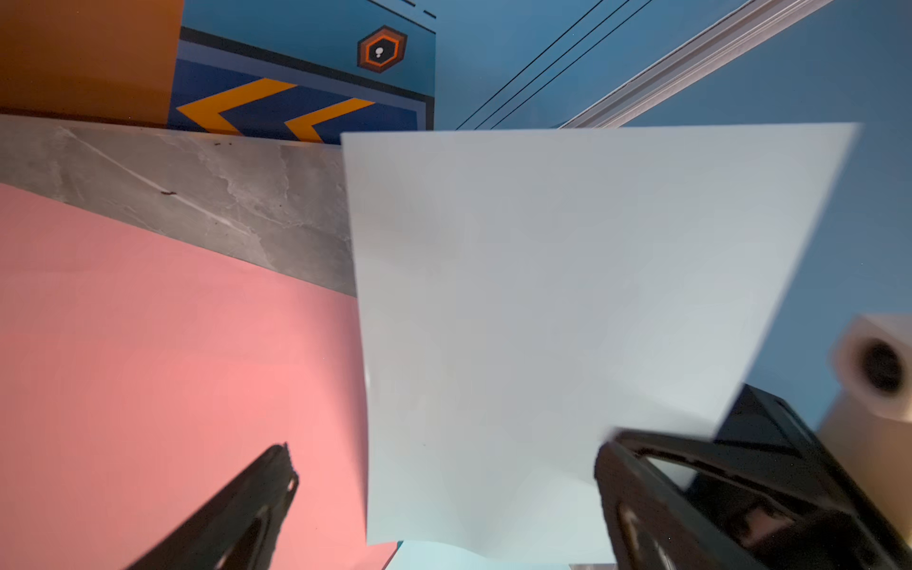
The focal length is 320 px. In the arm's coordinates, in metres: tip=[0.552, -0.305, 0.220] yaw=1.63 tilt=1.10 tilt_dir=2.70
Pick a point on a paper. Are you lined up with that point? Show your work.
Paper: pixel (574, 268)
Where the gripper would land if it went straight down: (253, 447)
Error right in the image ≈ 0.060 m
Error up in the image ≈ 0.074 m
Image right, in the arm's axes = (cos(yaw), sin(yaw)) = (cos(1.63), sin(1.63)) = (-0.059, 0.998)
Image up, in the arm's axes = (-sin(yaw), cos(yaw)) = (-0.998, -0.059)
Move = error right · image right + error up · image up = 0.060 · (-0.059, 0.998) + 0.074 · (-0.998, -0.059) = (-0.077, 0.056) m
Goal = tip + move = (0.552, -0.305) + (-0.077, 0.056) = (0.475, -0.249) m
Distance to move = √((-0.077)² + 0.056²) = 0.095 m
Lined up (within 0.02 m)? 0.095 ≥ 0.02, so no
